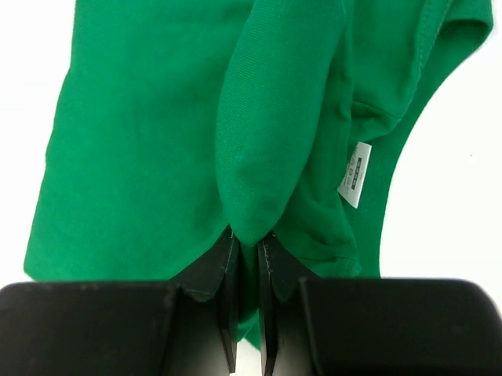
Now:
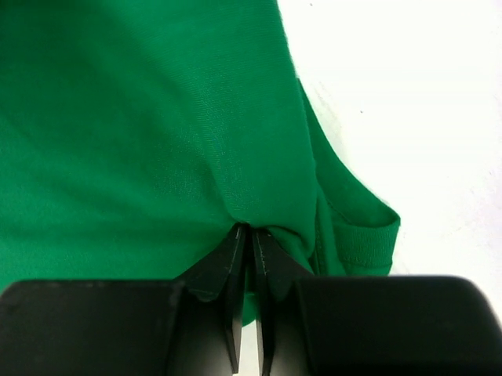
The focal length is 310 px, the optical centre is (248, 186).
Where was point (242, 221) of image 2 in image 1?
moved
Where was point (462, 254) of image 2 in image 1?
out of view
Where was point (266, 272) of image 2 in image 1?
on the gripper
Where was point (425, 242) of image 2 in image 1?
[497, 287]
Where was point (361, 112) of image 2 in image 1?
[467, 156]
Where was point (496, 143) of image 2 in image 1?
out of view
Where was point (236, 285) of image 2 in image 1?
on the gripper
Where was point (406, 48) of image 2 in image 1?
out of view
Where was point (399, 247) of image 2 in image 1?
hidden
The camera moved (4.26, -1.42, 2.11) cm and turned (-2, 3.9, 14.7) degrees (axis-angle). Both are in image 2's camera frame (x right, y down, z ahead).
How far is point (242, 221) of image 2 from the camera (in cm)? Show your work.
Match in image 1: it moved, so can't triangulate
Estimated depth ≈ 13.6 cm
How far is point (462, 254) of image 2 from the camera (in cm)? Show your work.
Match in image 1: out of view, so can't triangulate
Estimated depth ≈ 15.4 cm
